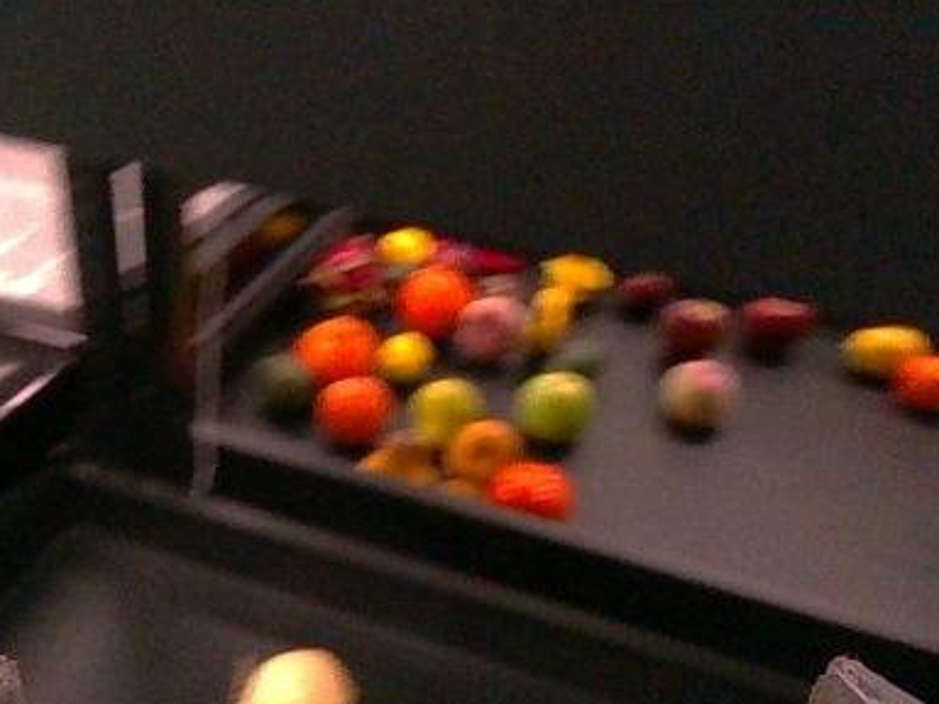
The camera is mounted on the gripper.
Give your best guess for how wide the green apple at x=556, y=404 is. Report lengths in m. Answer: Approx. 0.090 m
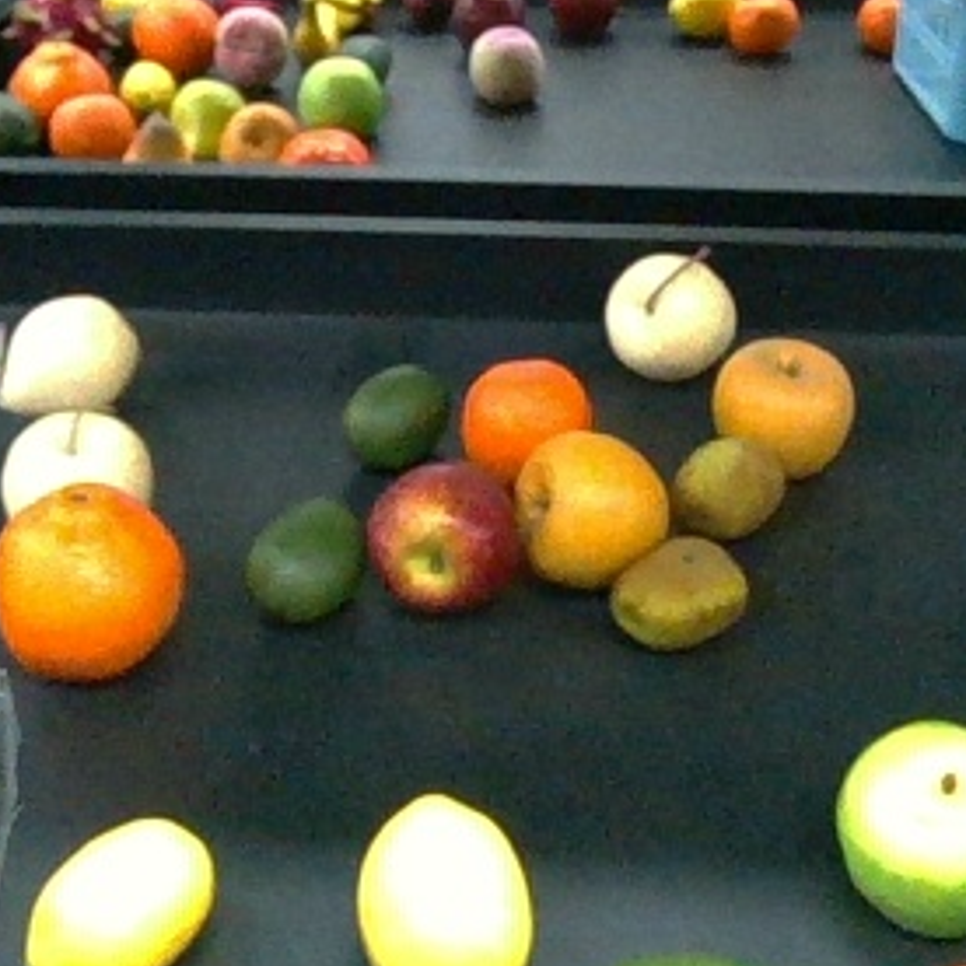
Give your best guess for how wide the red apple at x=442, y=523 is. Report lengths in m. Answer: Approx. 0.080 m
